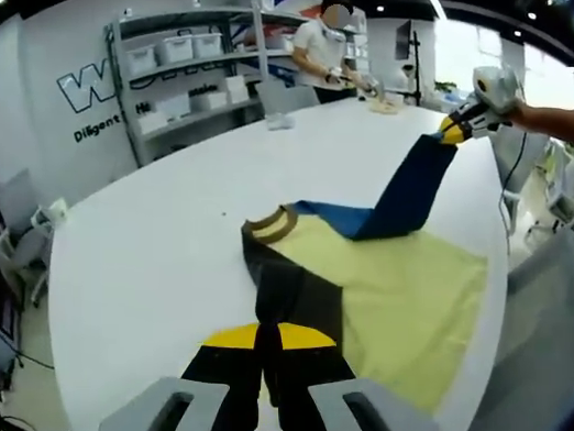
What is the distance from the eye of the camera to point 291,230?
0.441 metres

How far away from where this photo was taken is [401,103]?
5.270 feet

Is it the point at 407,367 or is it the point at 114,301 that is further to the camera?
the point at 114,301

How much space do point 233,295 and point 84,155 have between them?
2454 mm

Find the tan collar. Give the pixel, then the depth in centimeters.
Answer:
(266, 224), 45.3 centimeters

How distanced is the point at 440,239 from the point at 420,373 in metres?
0.273

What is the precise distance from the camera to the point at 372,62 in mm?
4344

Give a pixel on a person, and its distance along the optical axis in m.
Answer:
(329, 52), 1.414 m

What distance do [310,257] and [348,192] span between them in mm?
230

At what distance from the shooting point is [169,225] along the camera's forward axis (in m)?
0.485

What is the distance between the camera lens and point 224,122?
2.768m

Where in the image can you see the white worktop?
(154, 253)

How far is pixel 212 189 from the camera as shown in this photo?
608 mm

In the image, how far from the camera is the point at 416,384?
19.3cm

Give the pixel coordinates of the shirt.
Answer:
(321, 285)

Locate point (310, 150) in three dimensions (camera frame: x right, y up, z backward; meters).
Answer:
(0.083, 0.226, -0.785)

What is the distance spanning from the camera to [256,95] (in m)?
2.582

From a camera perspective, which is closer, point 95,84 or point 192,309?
point 192,309

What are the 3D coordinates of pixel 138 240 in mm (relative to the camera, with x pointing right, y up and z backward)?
(-334, -56, -448)

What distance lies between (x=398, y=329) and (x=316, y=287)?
0.445 ft

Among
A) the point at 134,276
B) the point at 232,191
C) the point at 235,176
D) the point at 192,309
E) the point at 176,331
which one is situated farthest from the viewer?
the point at 235,176

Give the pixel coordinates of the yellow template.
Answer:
[412,297]
